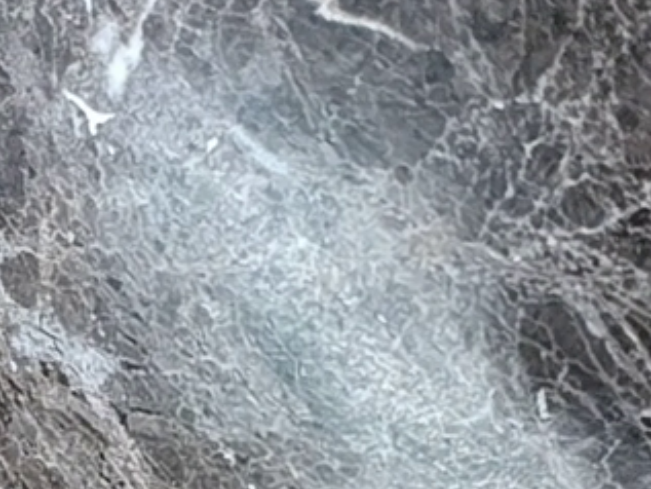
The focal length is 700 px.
What's farther from the viewpoint: the brown veined marble tabletop at (333, 243) or the spot at pixel (130, 214)?
A: the spot at pixel (130, 214)
B: the brown veined marble tabletop at (333, 243)
-> A
Compared with the spot at pixel (40, 477), is the spot at pixel (600, 301) farther from the camera?
A: Yes
B: No
-> B
What depth would a depth sensor at the camera report for the spot at pixel (216, 309)?
A: 15cm
B: 29cm
-> A
Tell me how far into the scene the spot at pixel (165, 407) sits, measured from the camera.
A: 34cm
B: 16cm
-> B
distance camera the spot at pixel (206, 317)
A: 22cm
B: 15cm
-> B
The spot at pixel (261, 348) — depth?
A: 15cm
B: 29cm
-> A
